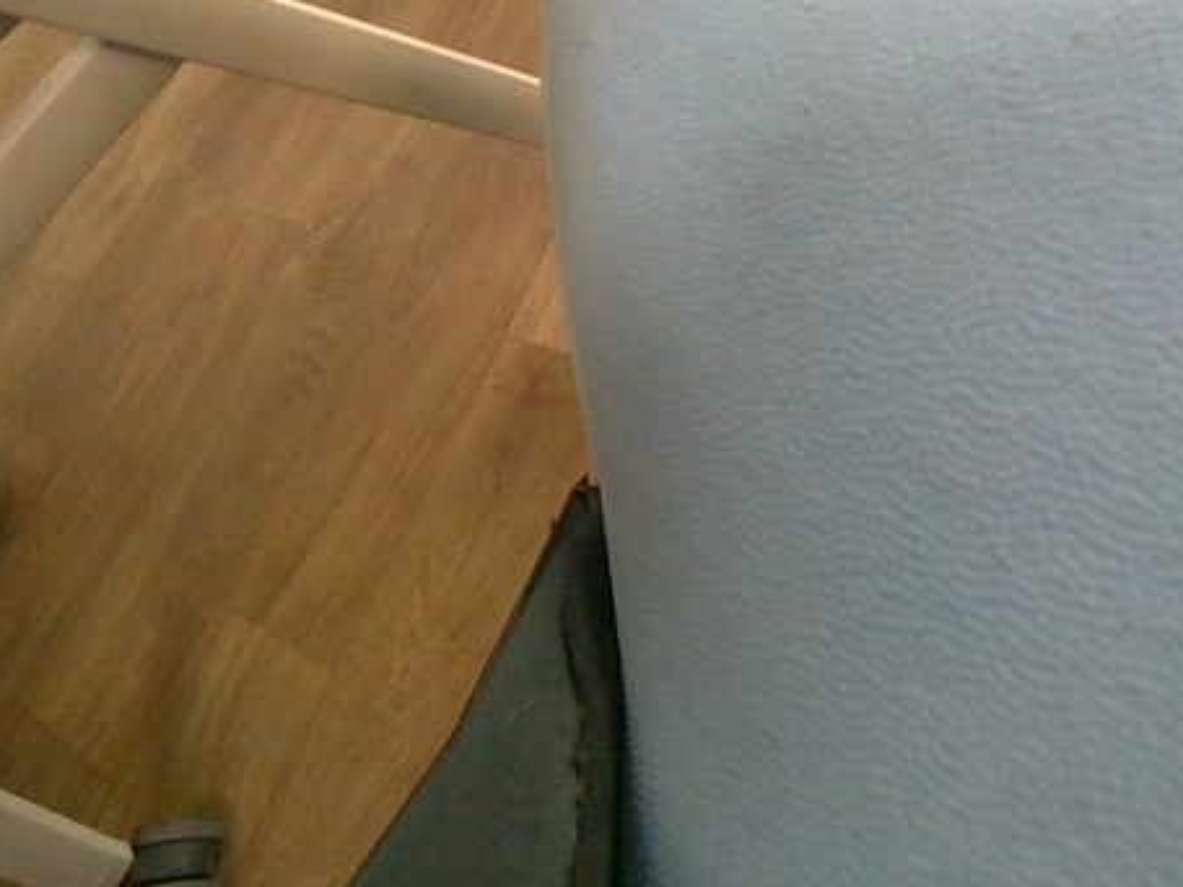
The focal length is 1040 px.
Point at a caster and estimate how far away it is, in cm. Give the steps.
Pixel: (175, 859)
Endpoints: (133, 862), (219, 862)
Size in pixels = 219 - 133 = 86 px
Physical size ≈ 4.7 cm
Distance from the camera = focal length * physical size / size in pixels = 1040 * 4.7 / 86 = 56.8 cm
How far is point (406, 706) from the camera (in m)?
0.590
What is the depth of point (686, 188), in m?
0.066
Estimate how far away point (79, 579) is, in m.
0.762
